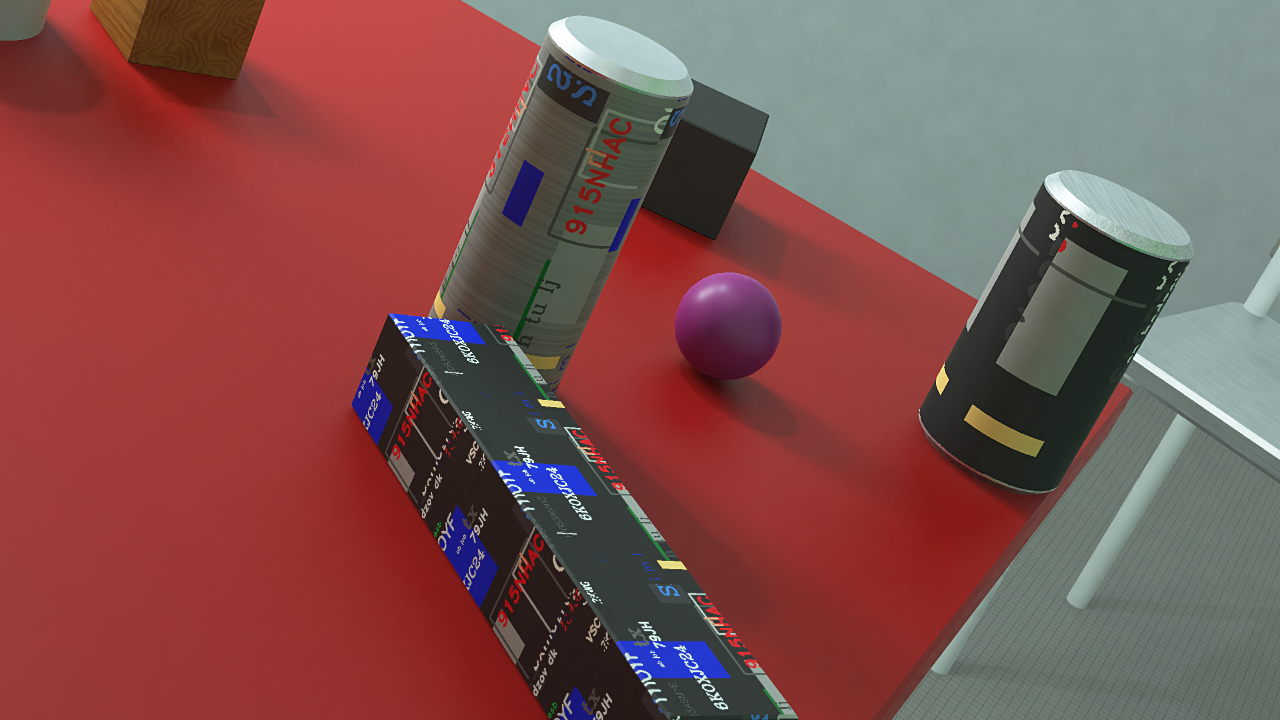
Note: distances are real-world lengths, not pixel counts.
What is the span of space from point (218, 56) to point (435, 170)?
0.10 m

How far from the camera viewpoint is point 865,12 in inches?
129.88

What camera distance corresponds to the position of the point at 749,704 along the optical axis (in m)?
0.57

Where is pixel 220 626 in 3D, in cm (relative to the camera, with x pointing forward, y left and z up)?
(56.7, 11.4, -7.2)

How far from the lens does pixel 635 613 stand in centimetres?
58.4

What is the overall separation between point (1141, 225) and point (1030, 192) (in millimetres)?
2692

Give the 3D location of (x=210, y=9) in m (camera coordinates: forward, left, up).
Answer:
(0.876, 0.180, 0.147)

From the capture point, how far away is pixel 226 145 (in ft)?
2.76

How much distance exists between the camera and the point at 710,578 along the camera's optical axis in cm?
69.8

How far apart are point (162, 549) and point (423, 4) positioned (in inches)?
22.23

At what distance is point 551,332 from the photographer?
2.379 feet

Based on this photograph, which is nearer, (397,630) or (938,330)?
(397,630)

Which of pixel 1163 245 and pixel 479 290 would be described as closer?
pixel 479 290

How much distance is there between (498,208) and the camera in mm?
711

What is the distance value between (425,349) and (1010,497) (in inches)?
11.60

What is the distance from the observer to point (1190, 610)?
288.3 cm

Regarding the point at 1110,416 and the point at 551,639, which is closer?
the point at 551,639
